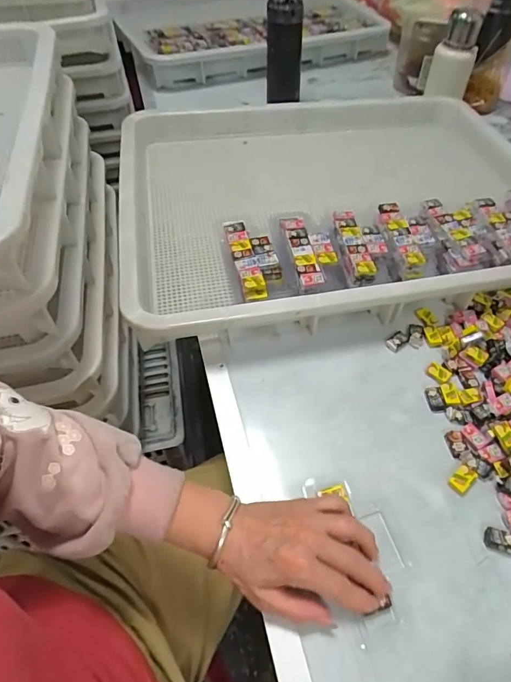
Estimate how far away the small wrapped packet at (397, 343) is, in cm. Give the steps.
Opposite edges: (388, 349), (406, 333)
Real size ≈ 3.0 cm
Apparent size = √((406 − 388)² + (349 − 333)²) = 24 px
Focal length ≈ 430 px
Distance = focal length × real size ÷ apparent size = 430 × 3.0 ÷ 24 = 53.8 cm
